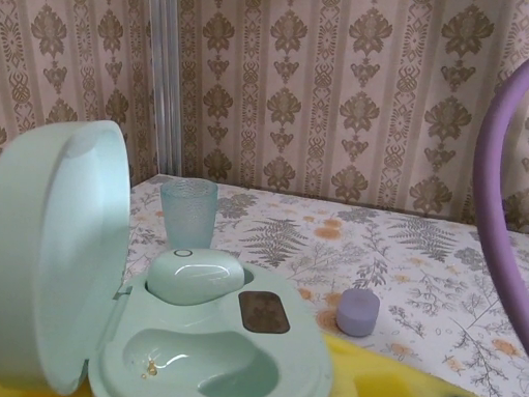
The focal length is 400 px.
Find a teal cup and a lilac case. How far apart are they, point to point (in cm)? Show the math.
Teal cup: pixel (189, 213), depth ≈ 51.8 cm
Lilac case: pixel (357, 313), depth ≈ 41.0 cm
Difference across the image ≈ 20.2 cm
Depth difference = 51.8 - 41.0 = 10.8 cm
Distance = √(difference across the image² + depth difference²) = √(20.2² + 10.8²) = 22.9 cm
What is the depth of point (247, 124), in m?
0.832
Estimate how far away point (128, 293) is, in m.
0.082
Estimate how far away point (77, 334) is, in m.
0.071
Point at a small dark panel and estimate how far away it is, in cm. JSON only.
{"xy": [264, 313], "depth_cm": 7.4}
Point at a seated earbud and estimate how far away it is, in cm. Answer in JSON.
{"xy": [195, 275], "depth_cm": 8.1}
